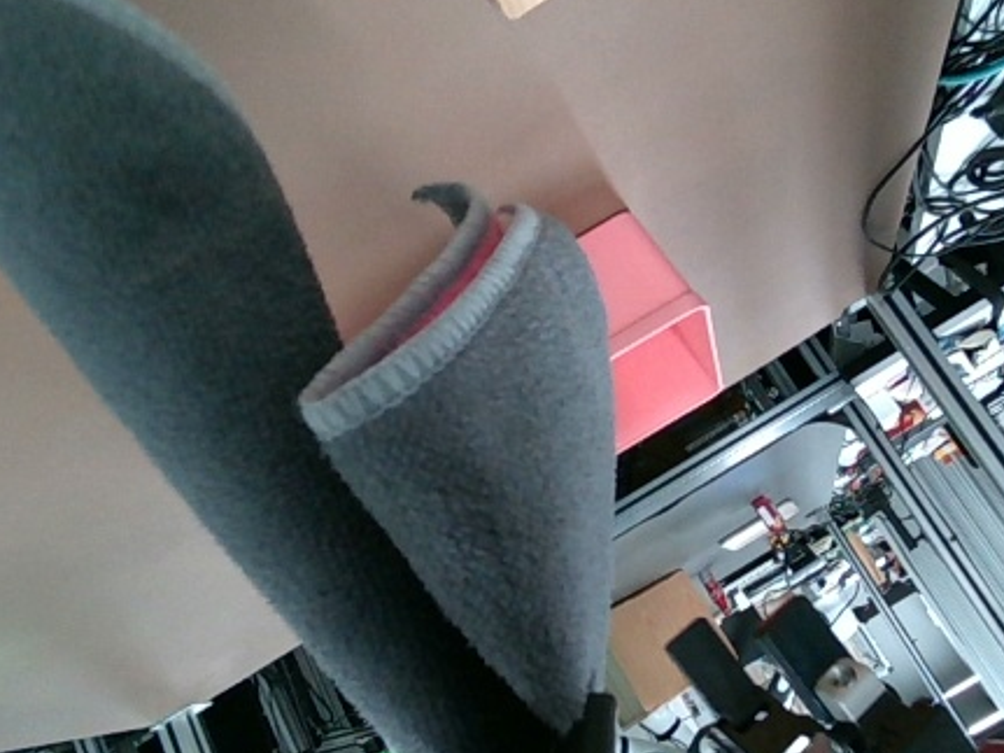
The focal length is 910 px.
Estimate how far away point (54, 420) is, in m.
0.561
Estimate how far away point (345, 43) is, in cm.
42.3
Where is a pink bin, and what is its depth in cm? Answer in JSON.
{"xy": [665, 360], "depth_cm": 83.5}
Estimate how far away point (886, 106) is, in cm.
77.6
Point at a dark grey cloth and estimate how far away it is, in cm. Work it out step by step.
Pixel: (115, 185)
Endpoints: (99, 389), (297, 234)
Size in pixels = √((297 − 99)² + (389 − 234)²) = 251 px
Real size ≈ 3.7 cm
Distance = focal length × real size / size in pixels = 910 × 3.7 / 251 = 13.4 cm
